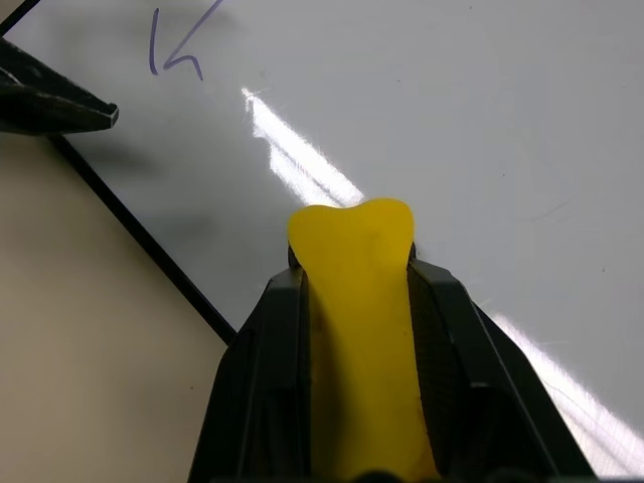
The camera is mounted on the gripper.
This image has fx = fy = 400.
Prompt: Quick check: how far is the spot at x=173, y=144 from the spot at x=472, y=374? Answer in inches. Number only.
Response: 4.5

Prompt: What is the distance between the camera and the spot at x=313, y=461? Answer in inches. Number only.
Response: 3.3

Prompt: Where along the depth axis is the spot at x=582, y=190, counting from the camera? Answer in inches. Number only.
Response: 4.4

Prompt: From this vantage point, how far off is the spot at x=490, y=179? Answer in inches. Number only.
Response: 4.6

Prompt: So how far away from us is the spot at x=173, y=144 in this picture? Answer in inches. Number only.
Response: 5.2

